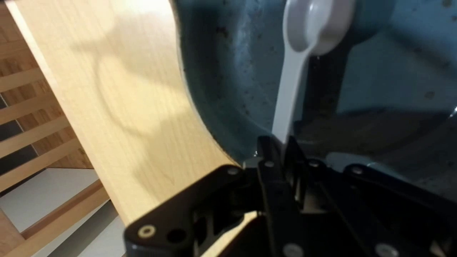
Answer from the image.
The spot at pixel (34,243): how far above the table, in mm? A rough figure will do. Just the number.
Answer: 42
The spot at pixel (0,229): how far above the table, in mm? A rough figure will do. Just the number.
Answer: 62
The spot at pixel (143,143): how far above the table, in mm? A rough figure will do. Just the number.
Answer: 0
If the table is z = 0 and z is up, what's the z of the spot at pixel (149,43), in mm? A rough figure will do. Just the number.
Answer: 0
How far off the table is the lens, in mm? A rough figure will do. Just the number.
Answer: 177
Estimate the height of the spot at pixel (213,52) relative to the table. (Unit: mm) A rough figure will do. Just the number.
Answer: 16
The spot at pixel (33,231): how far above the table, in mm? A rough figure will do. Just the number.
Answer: 32
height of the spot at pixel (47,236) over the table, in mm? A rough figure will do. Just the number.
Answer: 24
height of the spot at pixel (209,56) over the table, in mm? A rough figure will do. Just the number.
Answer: 18
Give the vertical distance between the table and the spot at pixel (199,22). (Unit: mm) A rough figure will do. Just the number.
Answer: 25
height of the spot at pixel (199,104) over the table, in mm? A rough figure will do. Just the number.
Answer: 34
